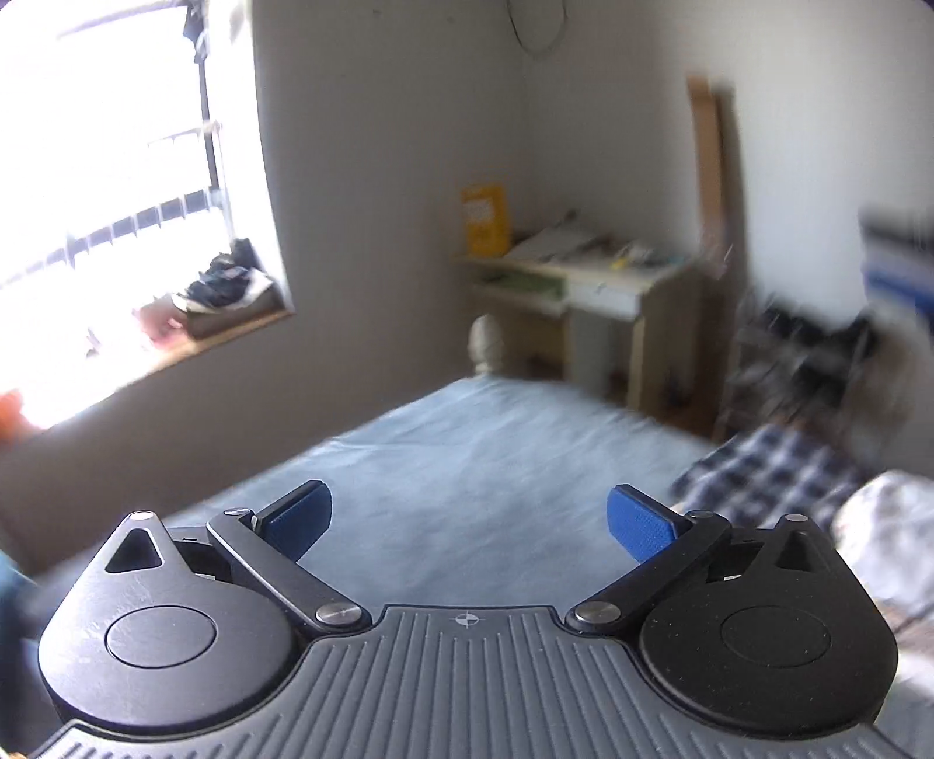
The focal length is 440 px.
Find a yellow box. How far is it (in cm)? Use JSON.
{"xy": [483, 219], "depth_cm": 161.8}
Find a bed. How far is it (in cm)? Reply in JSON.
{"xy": [467, 467], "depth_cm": 83.9}
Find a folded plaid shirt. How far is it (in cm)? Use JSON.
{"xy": [759, 473], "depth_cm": 53.3}
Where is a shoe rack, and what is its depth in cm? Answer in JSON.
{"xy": [805, 362], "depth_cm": 117.2}
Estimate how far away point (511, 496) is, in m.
0.751
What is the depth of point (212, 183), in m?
1.682
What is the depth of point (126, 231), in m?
1.466
